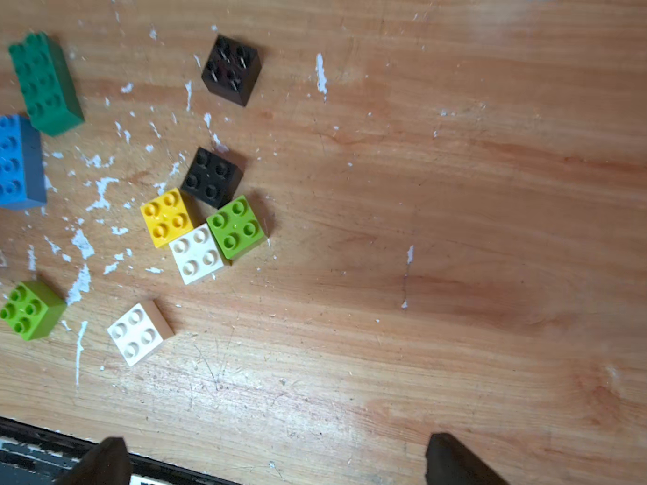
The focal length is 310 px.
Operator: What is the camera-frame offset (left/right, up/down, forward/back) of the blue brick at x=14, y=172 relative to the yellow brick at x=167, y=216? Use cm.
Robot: 12.3 left, 3.4 up, 1.3 forward
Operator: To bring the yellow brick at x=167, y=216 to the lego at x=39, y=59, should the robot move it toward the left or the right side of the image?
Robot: left
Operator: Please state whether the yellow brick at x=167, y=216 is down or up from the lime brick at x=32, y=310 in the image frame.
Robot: up
